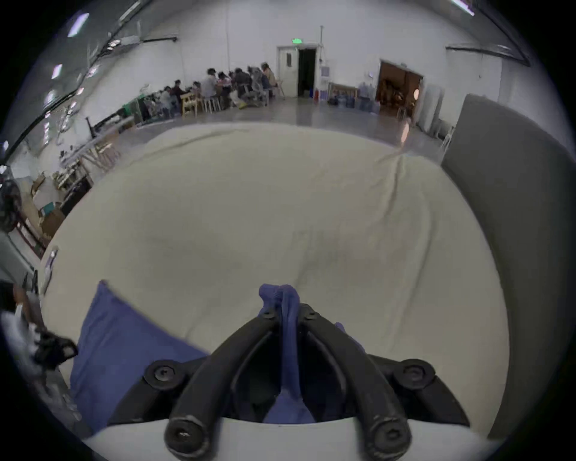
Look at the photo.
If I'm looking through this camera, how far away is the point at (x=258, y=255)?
The point at (x=258, y=255) is at a depth of 313 millimeters.
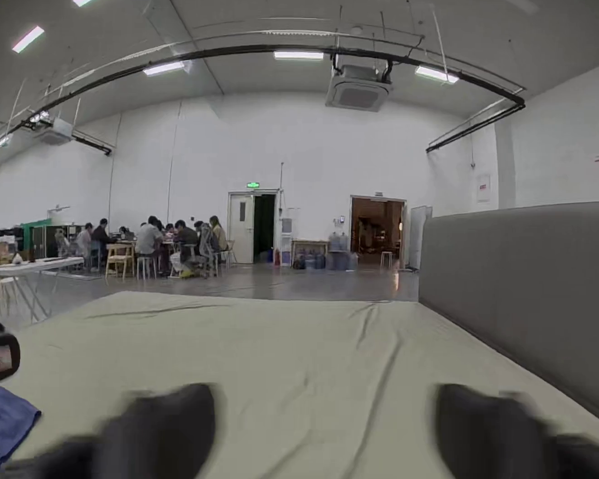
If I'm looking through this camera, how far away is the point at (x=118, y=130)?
The point at (x=118, y=130) is at a depth of 7269 millimeters.
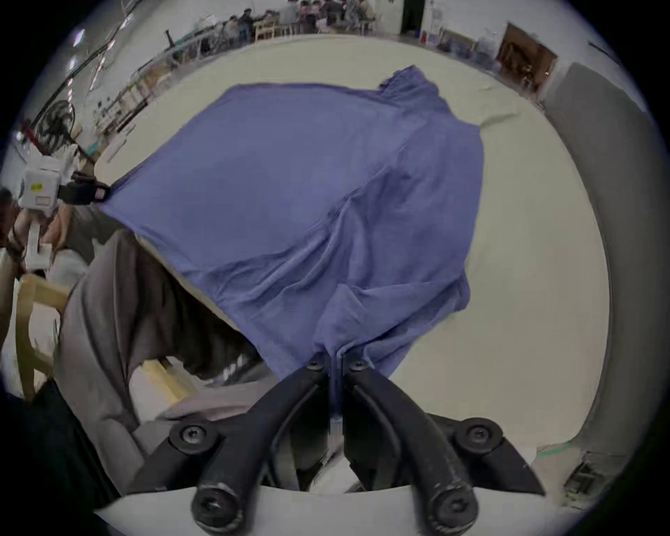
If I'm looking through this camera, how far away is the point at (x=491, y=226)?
The point at (x=491, y=226) is at a depth of 820 millimeters.
